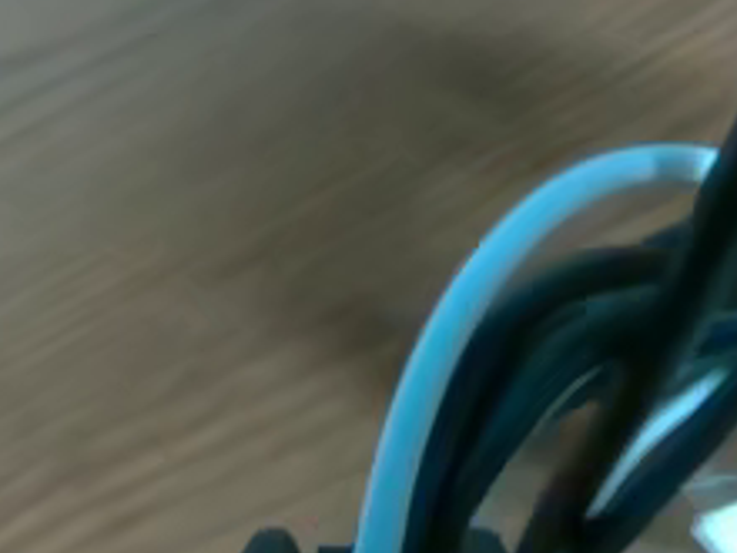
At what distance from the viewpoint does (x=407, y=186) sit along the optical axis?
0.357 meters

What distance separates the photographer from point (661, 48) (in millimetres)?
350

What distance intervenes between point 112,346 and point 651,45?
0.669 feet

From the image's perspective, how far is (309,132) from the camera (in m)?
0.371

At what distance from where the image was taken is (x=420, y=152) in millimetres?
359

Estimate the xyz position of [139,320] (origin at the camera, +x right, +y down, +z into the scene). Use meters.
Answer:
(-0.076, 0.014, 0.366)

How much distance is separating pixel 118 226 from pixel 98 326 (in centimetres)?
3.6

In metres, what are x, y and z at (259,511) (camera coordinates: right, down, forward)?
(-0.033, 0.071, 0.339)

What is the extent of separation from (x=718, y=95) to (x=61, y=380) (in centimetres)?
23.3

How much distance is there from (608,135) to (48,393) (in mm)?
202

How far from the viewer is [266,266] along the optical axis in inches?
14.22

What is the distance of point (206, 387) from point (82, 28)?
0.149 m

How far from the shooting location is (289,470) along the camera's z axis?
0.340 meters

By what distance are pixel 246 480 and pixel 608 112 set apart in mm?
163

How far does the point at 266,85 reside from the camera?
0.380 meters

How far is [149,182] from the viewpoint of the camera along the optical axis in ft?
1.247

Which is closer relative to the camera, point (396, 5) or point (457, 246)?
point (457, 246)

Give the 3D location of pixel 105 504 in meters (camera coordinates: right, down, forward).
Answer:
(-0.083, 0.072, 0.351)

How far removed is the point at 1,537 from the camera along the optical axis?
14.04 inches
